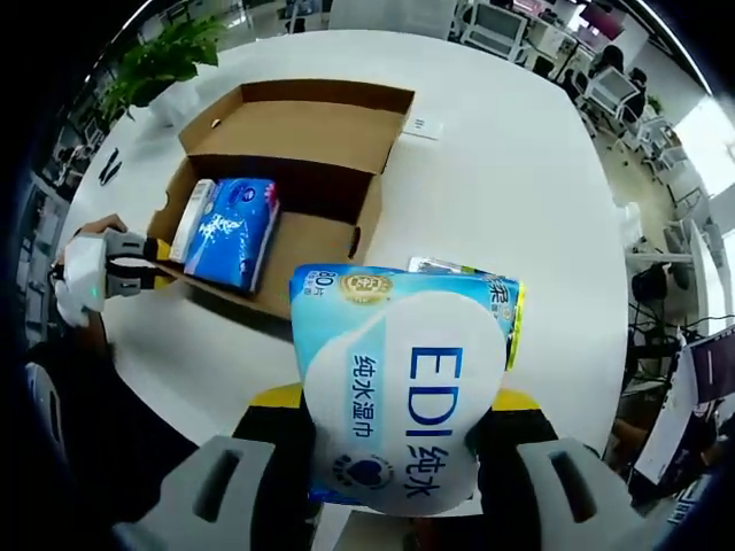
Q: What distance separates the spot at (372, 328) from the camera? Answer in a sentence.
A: The camera is separated from the spot at (372, 328) by 7.8 centimetres.
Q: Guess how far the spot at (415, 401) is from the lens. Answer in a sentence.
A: The estimated depth of the spot at (415, 401) from the camera is 7.6 centimetres.
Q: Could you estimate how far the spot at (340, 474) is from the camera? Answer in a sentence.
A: The distance from the camera to the spot at (340, 474) comes out to 7.6 centimetres.
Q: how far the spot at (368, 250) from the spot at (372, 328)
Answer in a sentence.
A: The spot at (368, 250) and the spot at (372, 328) sit about 22.2 centimetres from each other.
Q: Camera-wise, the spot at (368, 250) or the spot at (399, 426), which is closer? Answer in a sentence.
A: Between the spot at (368, 250) and the spot at (399, 426), the one more in the foreground is the spot at (399, 426).
